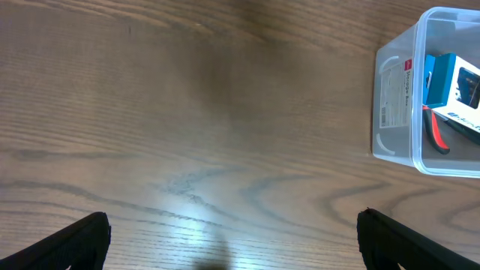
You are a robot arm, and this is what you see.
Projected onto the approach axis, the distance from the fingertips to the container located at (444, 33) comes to 26.4 centimetres.
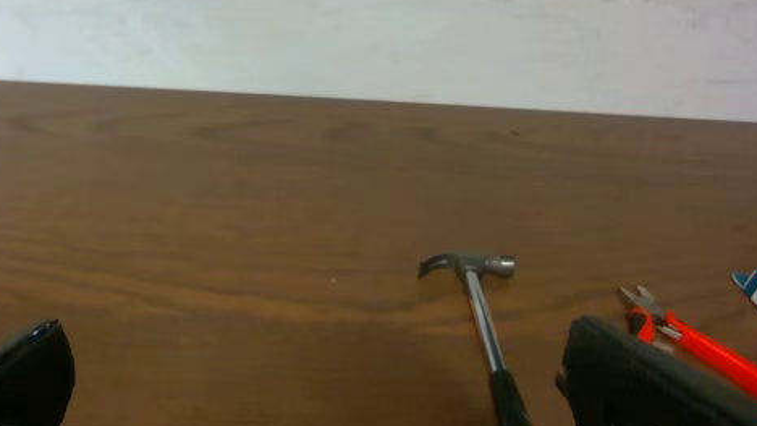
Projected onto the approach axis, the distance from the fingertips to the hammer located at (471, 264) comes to 22.8 centimetres.
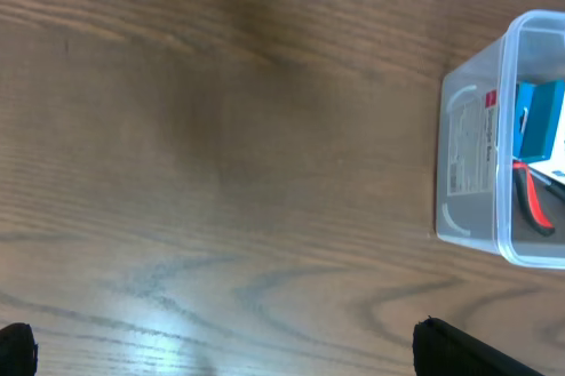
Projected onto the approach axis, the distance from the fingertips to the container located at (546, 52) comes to 26.6 centimetres.
